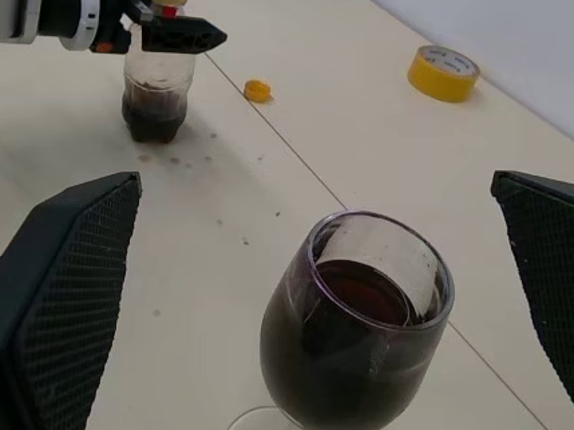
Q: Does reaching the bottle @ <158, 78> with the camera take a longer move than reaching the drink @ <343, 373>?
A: yes
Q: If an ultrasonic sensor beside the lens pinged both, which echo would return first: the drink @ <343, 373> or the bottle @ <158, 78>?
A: the drink
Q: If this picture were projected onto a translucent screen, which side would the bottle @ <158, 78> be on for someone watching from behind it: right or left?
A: right
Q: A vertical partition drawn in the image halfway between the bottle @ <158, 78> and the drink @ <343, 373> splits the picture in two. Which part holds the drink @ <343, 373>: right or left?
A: right
